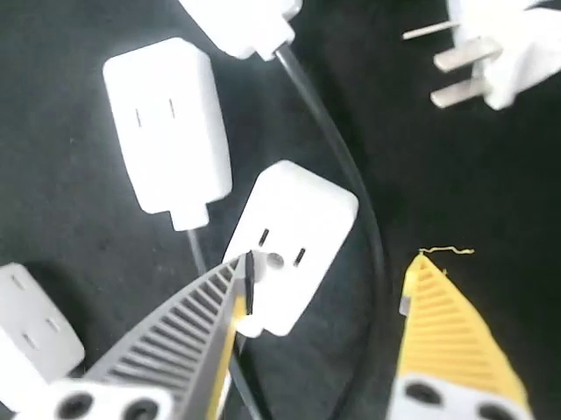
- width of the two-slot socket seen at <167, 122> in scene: 1.4 in
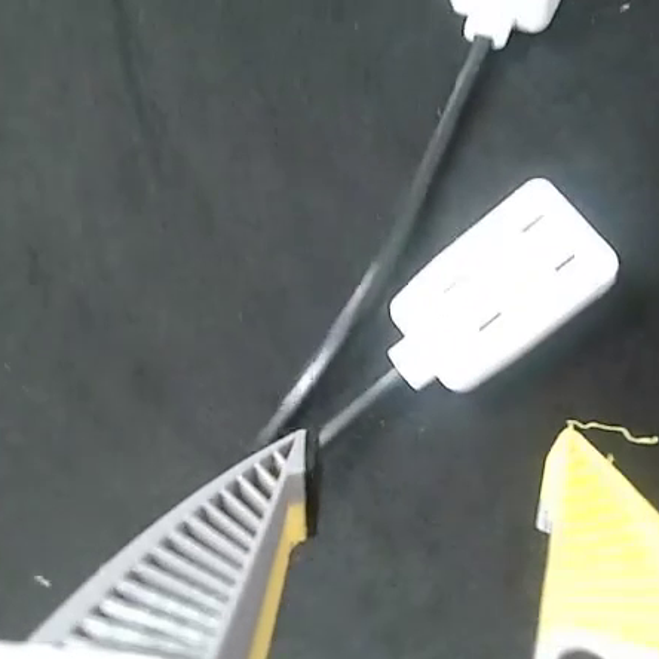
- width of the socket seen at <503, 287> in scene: 1.3 in
